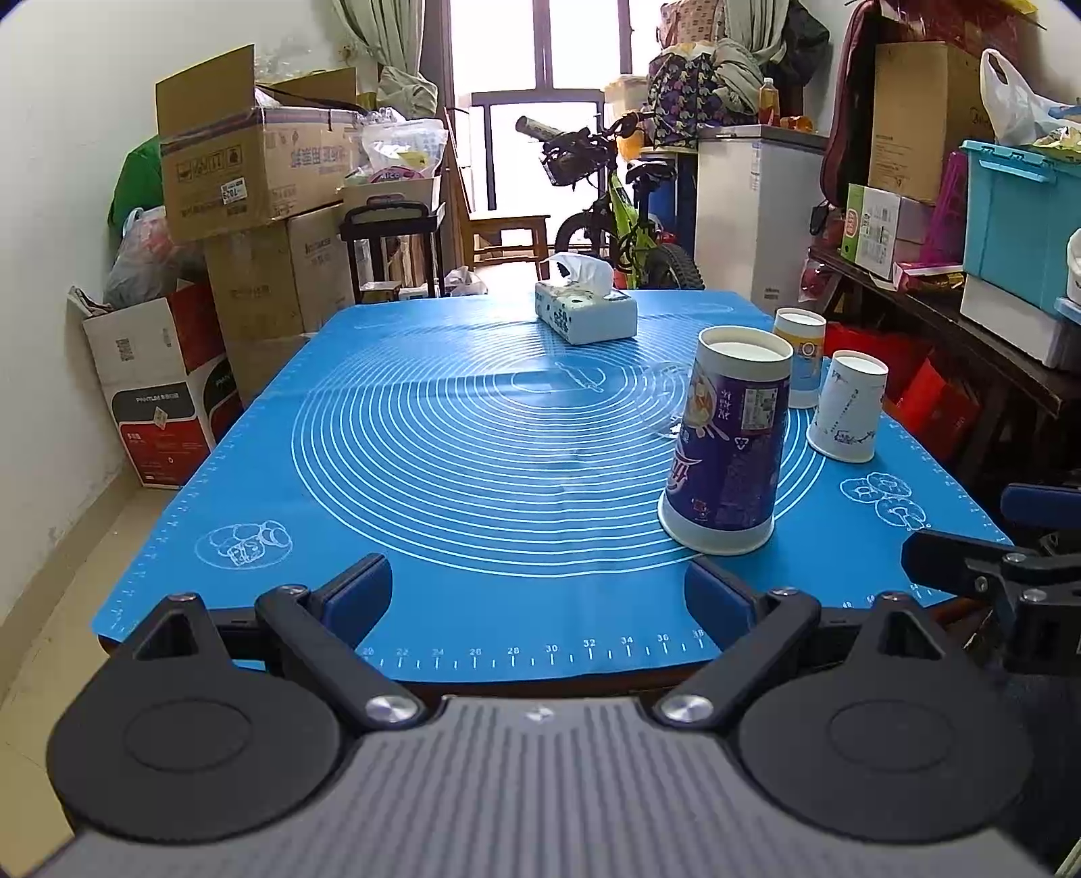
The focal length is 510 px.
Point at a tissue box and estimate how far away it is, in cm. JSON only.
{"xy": [583, 318], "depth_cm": 57.6}
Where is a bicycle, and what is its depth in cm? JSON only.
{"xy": [636, 257], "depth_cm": 118.5}
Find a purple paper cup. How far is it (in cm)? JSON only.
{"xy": [715, 507], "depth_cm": 28.3}
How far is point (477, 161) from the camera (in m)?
2.838
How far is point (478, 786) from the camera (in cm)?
4.6
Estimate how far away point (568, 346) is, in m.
0.590
